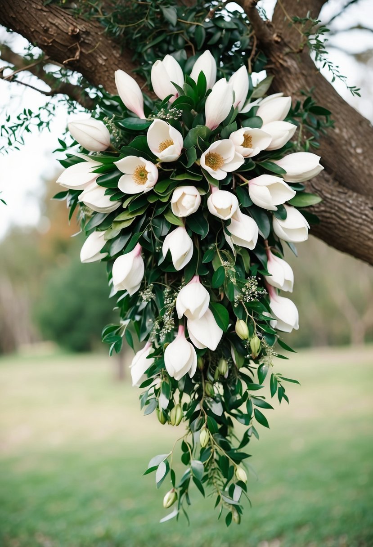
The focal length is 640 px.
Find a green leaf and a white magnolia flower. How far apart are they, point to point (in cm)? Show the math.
Green leaf: pixel (304, 199), depth ≈ 106.9 cm
White magnolia flower: pixel (180, 356), depth ≈ 97.7 cm
Difference in the image plane ≈ 32.3 cm
Depth difference = 106.9 - 97.7 = 9.2 cm
Distance = sqrt(difference in the image plane^2 + depth difference^2) = sqrt(32.3^2 + 9.2^2) = 33.6 cm
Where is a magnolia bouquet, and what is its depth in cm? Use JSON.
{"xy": [195, 254], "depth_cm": 102.3}
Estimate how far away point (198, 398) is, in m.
1.084
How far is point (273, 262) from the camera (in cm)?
104.5
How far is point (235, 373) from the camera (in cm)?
108.1
